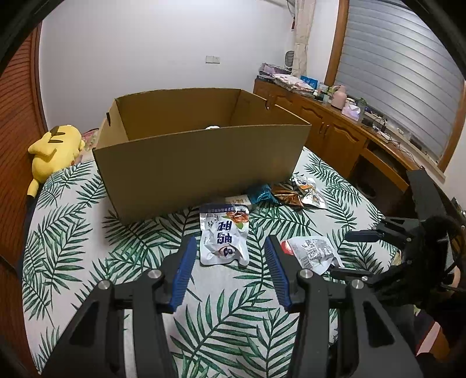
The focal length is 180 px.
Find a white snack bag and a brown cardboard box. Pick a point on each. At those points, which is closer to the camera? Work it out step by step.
White snack bag: at (224, 223), depth ≈ 22.4 cm
Brown cardboard box: at (159, 163), depth ≈ 17.8 cm
Compare the depths: 17.8 < 22.4
Answer: brown cardboard box
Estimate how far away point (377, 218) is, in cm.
29.6
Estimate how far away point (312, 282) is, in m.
0.07
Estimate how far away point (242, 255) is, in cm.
19.8
